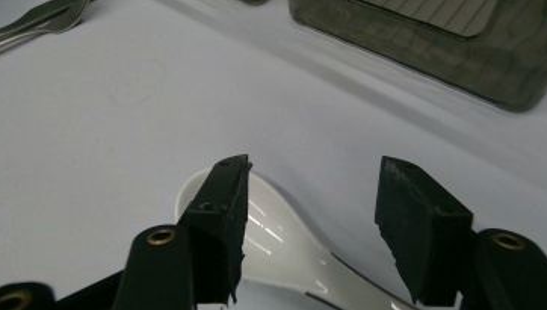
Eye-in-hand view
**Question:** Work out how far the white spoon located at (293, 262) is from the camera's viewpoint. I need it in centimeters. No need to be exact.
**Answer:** ~14 centimeters

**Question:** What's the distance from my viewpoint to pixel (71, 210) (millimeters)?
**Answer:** ~175 millimeters

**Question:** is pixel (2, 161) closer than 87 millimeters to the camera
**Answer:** no

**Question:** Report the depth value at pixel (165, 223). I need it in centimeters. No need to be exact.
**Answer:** ~16 centimeters

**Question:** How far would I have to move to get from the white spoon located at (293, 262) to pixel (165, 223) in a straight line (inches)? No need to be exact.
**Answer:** ~3 inches

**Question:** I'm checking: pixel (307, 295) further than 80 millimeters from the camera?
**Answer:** yes

